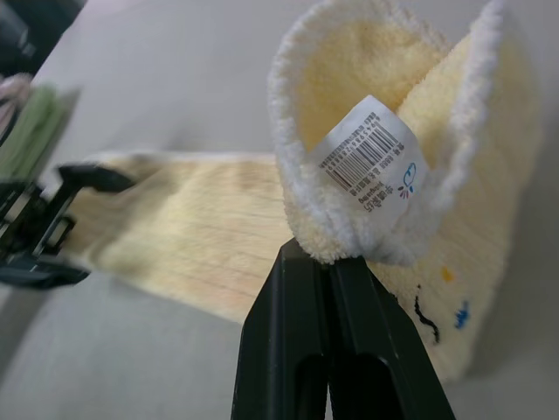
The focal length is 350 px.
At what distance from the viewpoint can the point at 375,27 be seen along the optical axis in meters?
0.116

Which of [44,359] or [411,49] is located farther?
[44,359]

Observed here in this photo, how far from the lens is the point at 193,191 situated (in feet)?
0.841

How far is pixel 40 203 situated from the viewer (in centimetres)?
26.8

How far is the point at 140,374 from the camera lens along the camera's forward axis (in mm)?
218

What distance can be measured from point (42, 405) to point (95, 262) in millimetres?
107

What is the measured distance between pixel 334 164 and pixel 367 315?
41 millimetres

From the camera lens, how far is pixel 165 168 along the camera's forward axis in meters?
0.285

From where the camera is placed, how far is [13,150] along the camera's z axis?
1.400 ft

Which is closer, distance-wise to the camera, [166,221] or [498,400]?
[498,400]

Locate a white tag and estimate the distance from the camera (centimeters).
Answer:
[367,149], 8.8 centimeters

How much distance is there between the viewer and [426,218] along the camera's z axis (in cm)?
8.1

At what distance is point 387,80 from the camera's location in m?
0.126

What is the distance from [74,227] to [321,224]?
0.292 metres

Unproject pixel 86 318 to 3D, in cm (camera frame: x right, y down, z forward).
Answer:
(-14.8, 8.4, 26.7)

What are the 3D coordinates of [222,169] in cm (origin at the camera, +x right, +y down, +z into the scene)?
(-3.9, -3.0, 25.2)

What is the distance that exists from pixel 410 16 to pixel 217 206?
6.35 inches

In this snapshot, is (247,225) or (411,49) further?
(247,225)
